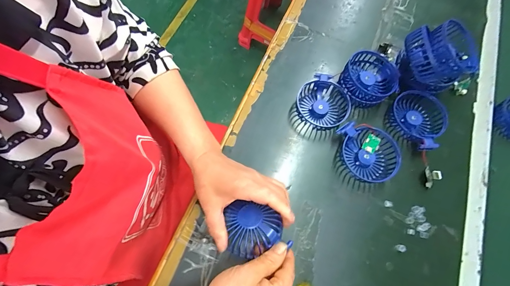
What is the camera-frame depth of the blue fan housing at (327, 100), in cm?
43.2
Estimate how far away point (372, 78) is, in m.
0.411
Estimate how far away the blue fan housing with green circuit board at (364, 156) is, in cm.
40.5
